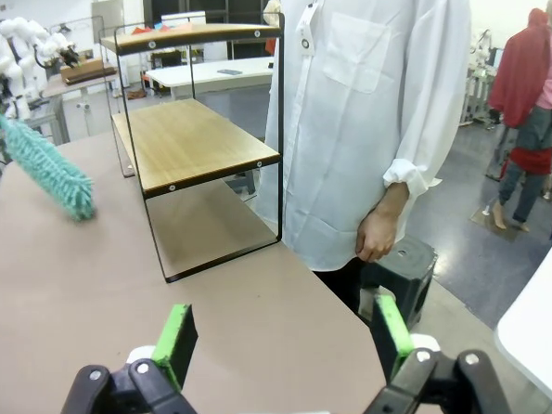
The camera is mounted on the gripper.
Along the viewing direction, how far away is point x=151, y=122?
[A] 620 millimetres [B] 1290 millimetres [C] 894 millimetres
A
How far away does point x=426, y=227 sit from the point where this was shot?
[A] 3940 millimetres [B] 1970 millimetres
B
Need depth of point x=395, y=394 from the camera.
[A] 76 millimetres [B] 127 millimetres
A
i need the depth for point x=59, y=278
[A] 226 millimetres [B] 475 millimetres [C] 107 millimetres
B
